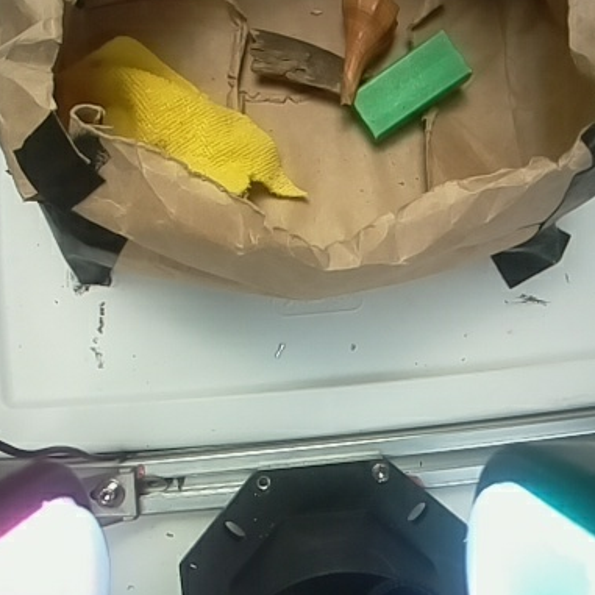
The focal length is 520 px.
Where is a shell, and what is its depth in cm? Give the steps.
Pixel: (366, 16)
Endpoints: (343, 35), (390, 36)
Span in pixels = sqrt((390 - 343)**2 + (36 - 35)**2) = 47 px
True span ~ 2.5 cm
Depth = focal length * true span / span in pixels = 520 * 2.5 / 47 = 27.7 cm
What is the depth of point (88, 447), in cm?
27.6
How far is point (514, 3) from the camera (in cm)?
27.4
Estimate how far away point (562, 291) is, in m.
0.274
